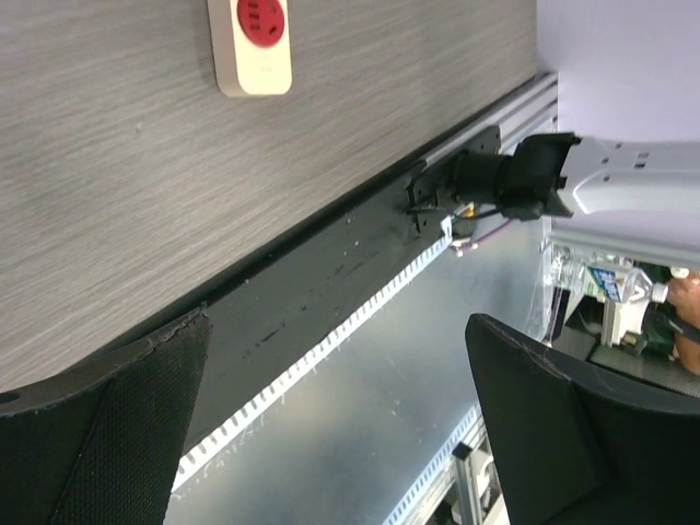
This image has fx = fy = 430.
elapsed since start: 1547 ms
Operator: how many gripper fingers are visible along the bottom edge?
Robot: two fingers
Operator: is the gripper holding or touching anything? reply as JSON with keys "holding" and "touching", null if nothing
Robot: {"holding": null, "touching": null}
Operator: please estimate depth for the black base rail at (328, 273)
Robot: 16.8 inches
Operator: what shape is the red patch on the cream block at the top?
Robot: It's a rounded oval.
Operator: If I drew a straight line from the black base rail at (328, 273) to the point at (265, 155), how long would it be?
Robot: 5.3 inches
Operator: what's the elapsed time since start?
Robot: The elapsed time since start is 1547 ms.
